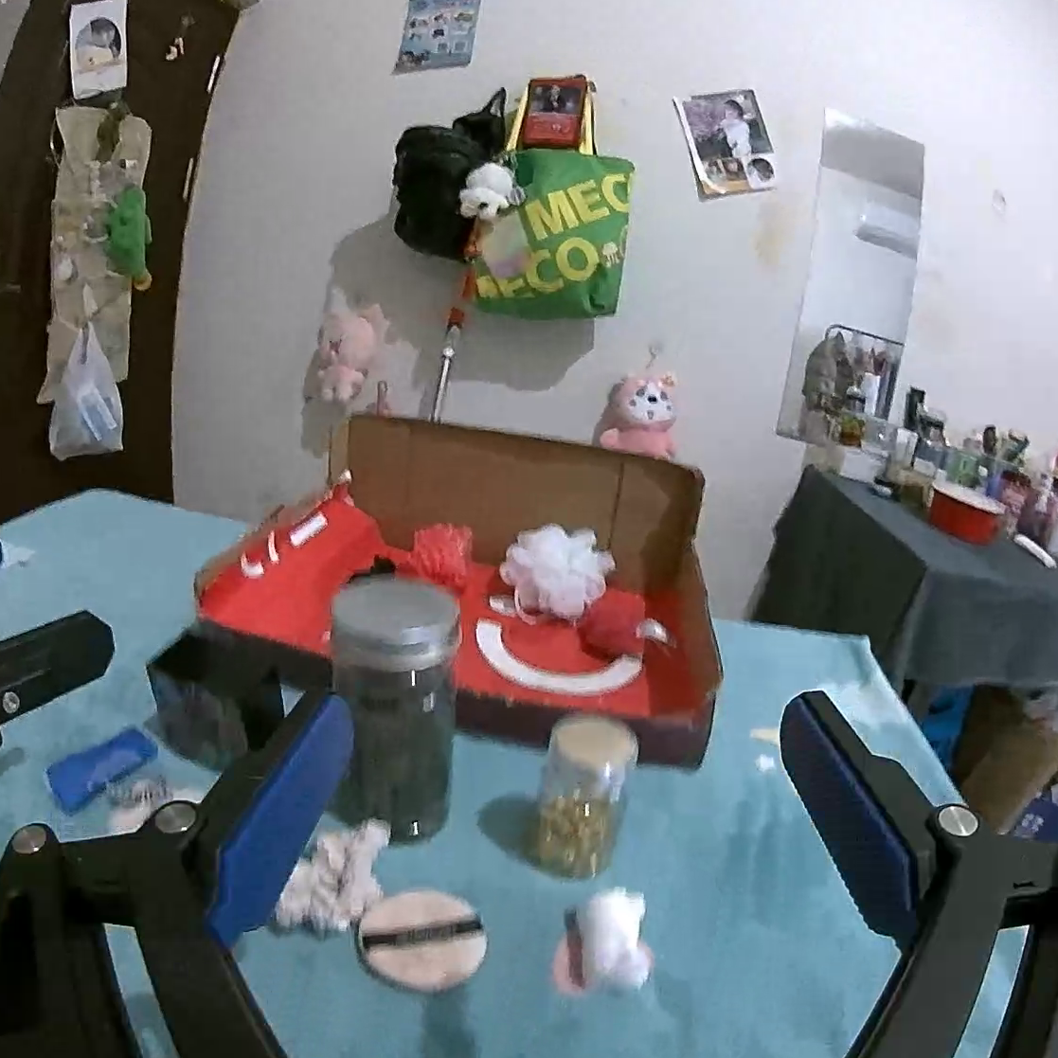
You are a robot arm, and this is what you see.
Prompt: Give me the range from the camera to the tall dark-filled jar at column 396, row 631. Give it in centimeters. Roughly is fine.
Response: 22 centimeters.

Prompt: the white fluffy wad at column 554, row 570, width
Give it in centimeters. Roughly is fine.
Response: 9 centimeters.

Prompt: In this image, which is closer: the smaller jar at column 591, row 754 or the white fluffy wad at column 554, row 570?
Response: The smaller jar.

